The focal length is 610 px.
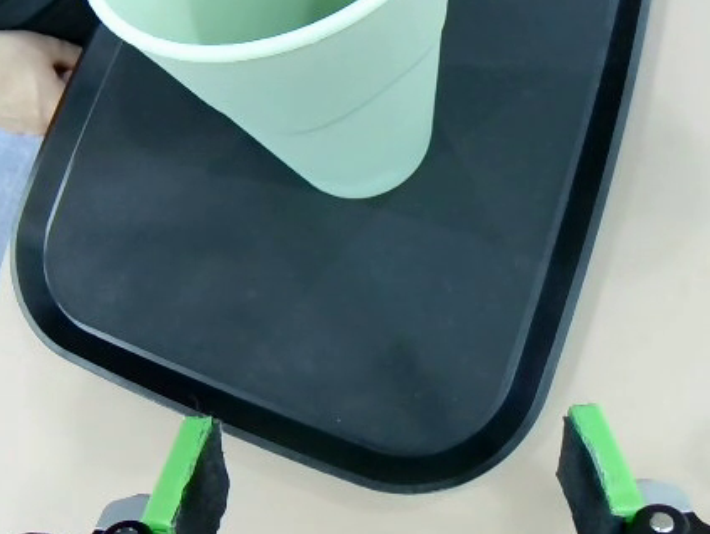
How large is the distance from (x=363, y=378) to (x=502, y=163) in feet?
0.359

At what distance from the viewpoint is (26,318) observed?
0.268 meters

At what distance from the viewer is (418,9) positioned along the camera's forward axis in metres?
0.117

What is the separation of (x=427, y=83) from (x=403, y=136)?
0.029 metres

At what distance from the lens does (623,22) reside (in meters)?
0.252

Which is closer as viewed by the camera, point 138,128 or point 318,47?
point 318,47

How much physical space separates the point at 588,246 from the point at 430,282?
0.067 m

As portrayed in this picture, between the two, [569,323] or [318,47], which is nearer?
[318,47]

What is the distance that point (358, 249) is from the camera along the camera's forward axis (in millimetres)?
260

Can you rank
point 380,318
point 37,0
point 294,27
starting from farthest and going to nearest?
1. point 37,0
2. point 380,318
3. point 294,27

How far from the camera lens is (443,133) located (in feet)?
0.854

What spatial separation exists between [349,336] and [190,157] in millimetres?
113

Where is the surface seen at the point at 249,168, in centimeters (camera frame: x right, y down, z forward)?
(-4.9, -4.5, 27.3)

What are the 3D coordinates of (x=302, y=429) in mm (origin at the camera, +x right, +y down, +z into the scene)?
(-23, 69, 253)

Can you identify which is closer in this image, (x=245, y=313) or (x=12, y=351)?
(x=245, y=313)

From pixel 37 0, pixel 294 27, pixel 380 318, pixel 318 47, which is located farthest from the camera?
pixel 37 0

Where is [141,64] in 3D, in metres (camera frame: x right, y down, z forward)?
(-0.111, -0.104, 0.290)

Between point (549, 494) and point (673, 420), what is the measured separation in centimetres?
6.3

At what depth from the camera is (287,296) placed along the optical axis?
26.2 centimetres

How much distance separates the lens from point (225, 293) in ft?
0.876

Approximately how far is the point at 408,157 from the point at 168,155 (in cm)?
12.1

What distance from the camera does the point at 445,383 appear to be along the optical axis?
9.72 inches

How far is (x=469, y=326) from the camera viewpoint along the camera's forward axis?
0.248 m
